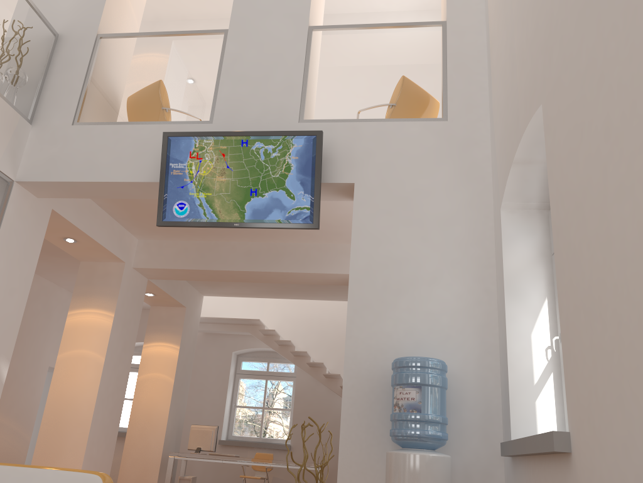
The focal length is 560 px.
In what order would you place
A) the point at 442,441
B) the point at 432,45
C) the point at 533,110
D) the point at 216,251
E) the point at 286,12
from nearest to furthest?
the point at 533,110
the point at 442,441
the point at 432,45
the point at 286,12
the point at 216,251

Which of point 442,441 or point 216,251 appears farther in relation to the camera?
point 216,251

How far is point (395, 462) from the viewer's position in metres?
3.47

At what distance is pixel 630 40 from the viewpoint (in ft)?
5.76

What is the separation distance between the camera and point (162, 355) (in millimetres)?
9023

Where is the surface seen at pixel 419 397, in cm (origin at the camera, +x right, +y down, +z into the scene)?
(63, 99, 356)

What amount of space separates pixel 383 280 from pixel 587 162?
7.65ft

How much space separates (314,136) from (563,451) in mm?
3075

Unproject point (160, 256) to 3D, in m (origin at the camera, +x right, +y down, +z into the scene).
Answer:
(-2.14, 0.20, 7.41)

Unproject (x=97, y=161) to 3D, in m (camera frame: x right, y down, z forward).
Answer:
(-2.06, -0.74, 5.11)

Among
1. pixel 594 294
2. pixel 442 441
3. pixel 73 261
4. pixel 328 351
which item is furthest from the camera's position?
pixel 328 351

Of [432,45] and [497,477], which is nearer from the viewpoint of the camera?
[497,477]

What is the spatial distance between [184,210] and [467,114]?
255 cm

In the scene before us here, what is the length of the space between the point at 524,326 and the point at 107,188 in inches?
149

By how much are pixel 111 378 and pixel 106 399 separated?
245 mm

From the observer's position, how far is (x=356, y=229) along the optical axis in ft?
14.8

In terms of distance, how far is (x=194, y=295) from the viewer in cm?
962

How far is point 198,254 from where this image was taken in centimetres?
735

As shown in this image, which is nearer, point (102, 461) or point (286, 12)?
point (286, 12)

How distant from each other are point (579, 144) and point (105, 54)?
4883 mm

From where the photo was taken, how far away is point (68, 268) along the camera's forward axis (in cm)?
909

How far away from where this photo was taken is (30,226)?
5.38 meters

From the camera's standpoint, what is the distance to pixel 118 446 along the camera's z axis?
1048 cm
